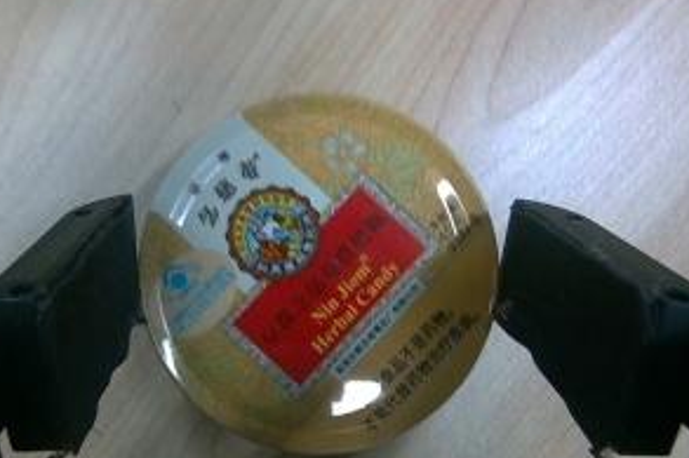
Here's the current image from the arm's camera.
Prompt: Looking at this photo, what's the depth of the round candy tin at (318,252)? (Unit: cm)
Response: 9.7 cm

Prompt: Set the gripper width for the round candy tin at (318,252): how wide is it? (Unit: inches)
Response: 2.3 in

